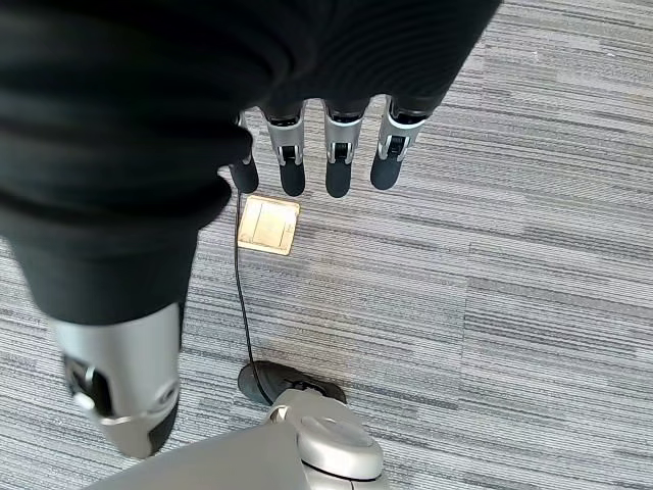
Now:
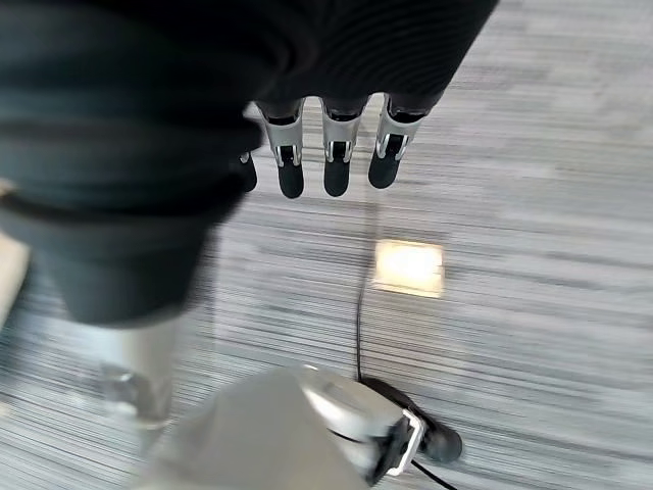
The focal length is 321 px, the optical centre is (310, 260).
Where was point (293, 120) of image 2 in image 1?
on the gripper
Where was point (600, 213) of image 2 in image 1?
[452, 173]
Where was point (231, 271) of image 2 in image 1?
hidden
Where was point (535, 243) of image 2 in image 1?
[387, 201]
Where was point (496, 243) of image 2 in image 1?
[351, 201]
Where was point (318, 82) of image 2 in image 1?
on the gripper
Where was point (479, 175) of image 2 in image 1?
hidden
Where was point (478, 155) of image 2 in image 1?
hidden
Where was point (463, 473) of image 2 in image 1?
hidden
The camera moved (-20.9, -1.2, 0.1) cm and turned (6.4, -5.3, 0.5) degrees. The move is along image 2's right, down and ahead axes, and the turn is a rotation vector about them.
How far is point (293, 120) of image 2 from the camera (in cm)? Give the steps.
Match in image 1: it moves with the camera, so can't triangulate
Estimated depth ≈ 10.7 cm
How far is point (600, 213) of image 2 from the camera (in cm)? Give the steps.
Match in image 1: (452, 173)
Lens distortion: small
Corrected for the turn = (452, 173) rotated by (-6.4, 5.3, -0.5) degrees = (484, 206)
Shift in x = 484 - 600 = -116 px
Pixels from centre = 484 - 310 = 174 px
Depth = (focal length × move right - pixels from centre × move ahead) / shift = (321 × (-20.9) - 174 × 0.1) / (-116) = (-6708.9 - 17.4) / (-116) = -6726.3 / (-116) = 58.0 cm
